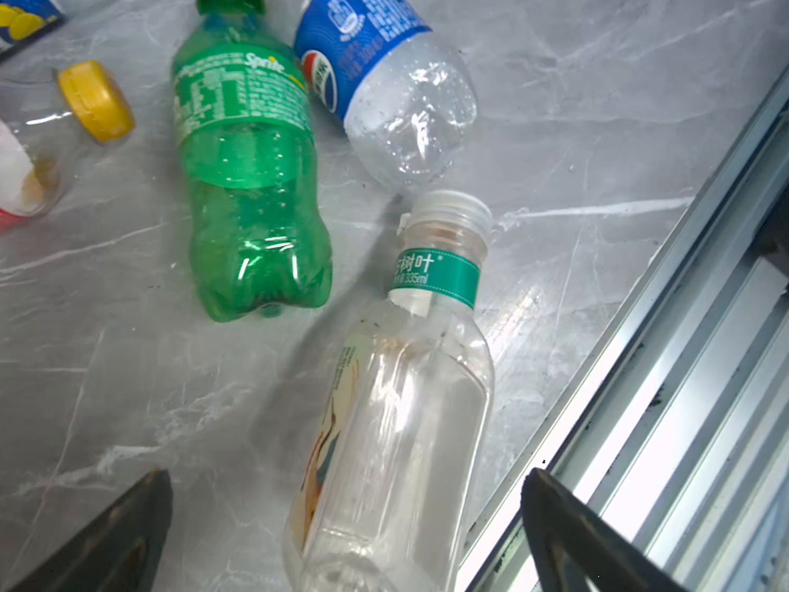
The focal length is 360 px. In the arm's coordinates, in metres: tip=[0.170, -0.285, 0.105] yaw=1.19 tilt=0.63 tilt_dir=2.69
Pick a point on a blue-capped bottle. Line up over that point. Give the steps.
Blue-capped bottle: at (386, 75)
Spot straight below the gripper: (339, 456)
Gap right in the image ≈ 0.020 m
Gap up in the image ≈ 0.141 m
Image right, in the arm's axes = (cos(yaw), sin(yaw)) = (cos(1.19), sin(1.19)) = (0.372, 0.928)
Image up, in the arm's axes = (-sin(yaw), cos(yaw)) = (-0.928, 0.372)
Move = gap right · image right + gap up · image up = 0.020 · (0.372, 0.928) + 0.141 · (-0.928, 0.372) = (-0.123, 0.071) m
Goal = tip + move = (0.170, -0.285) + (-0.123, 0.071) = (0.047, -0.214) m
Distance to move = √((-0.123)² + 0.071²) = 0.142 m
Lined up already (within 0.02 m)? 0.142 ≥ 0.02, so no
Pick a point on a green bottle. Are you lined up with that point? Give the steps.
Green bottle: at (259, 243)
Spot straight below the gripper: (339, 456)
Gap right in the image ≈ -0.031 m
Gap up in the image ≈ 0.074 m
Image right, in the arm's axes = (cos(yaw), sin(yaw)) = (cos(1.19), sin(1.19)) = (0.372, 0.928)
Image up, in the arm's axes = (-sin(yaw), cos(yaw)) = (-0.928, 0.372)
Move = gap right · image right + gap up · image up = -0.031 · (0.372, 0.928) + 0.074 · (-0.928, 0.372) = (-0.080, -0.001) m
Goal = tip + move = (0.170, -0.285) + (-0.080, -0.001) = (0.090, -0.286) m
Distance to move = √((-0.080)² + (-0.001)²) = 0.080 m
Lined up (within 0.02 m)? 0.080 ≥ 0.02, so no
